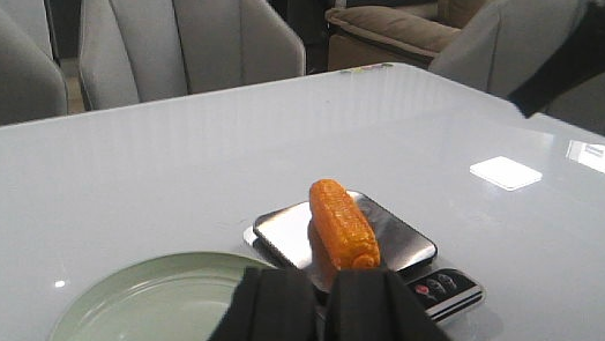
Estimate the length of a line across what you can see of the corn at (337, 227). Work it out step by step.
Physical size: about 4.4 cm
Endpoints: (319, 237), (363, 215)
Size in the image = sqrt((363 - 319)^2 + (237 - 215)^2) = 49 px
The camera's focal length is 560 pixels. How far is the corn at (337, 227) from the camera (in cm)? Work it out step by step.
Depth = focal length * physical size / size in the image = 560 * 4.4 / 49 = 50.3 cm
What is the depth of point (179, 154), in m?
0.788
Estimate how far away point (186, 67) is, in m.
1.330
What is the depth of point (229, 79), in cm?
135.6
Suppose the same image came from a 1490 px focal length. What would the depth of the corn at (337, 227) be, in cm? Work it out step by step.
Depth = focal length * physical size / size in the image = 1490 * 4.4 / 49 = 133.8 cm
